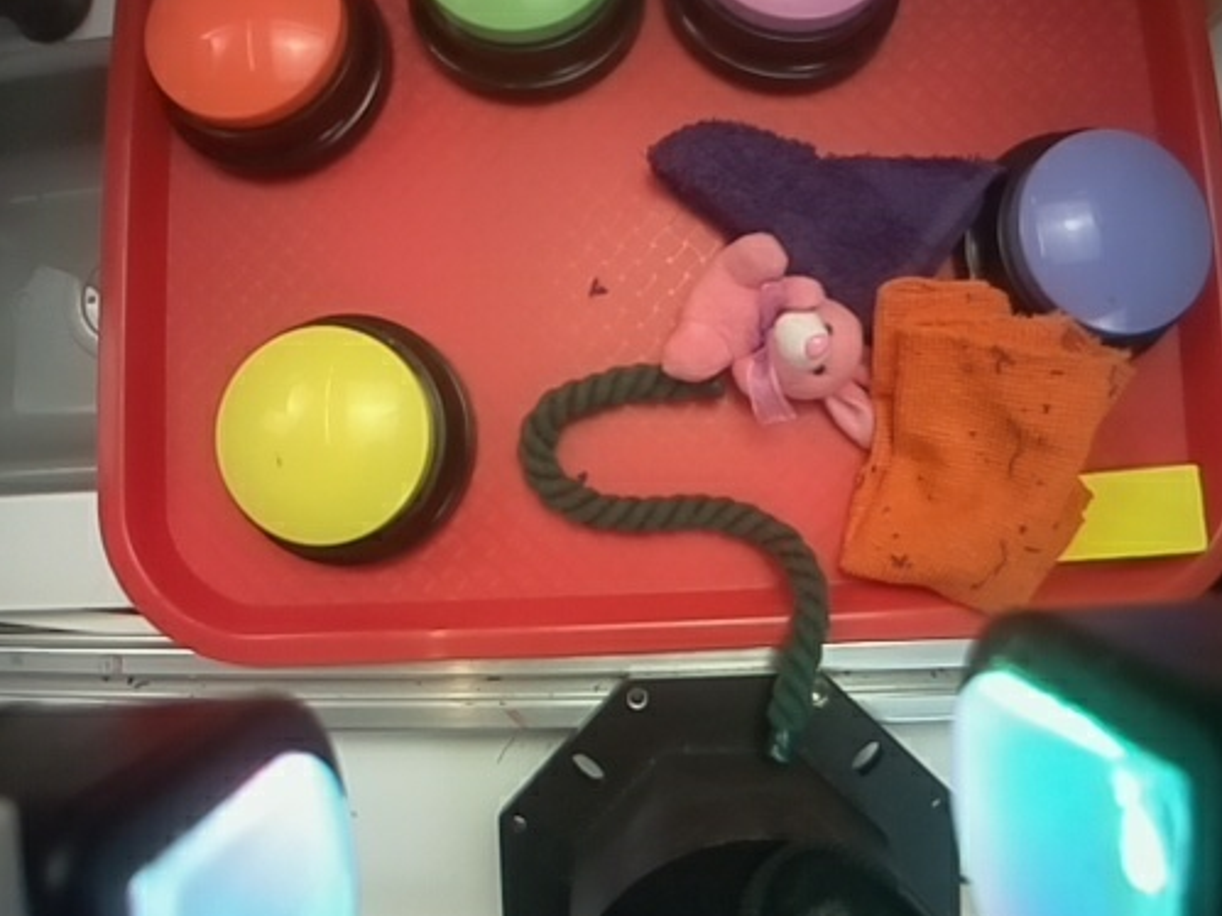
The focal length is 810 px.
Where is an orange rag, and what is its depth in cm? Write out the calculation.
Pixel: (993, 395)
Opposite edges: (878, 417), (1078, 474)
Apparent size = sqrt((1078 - 878)^2 + (474 - 417)^2) = 208 px
True size ≈ 6.7 cm
Distance = focal length * true size / apparent size = 810 * 6.7 / 208 = 26.1 cm
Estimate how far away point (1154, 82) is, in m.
0.306
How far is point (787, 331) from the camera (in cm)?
26.7
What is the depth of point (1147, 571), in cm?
28.8
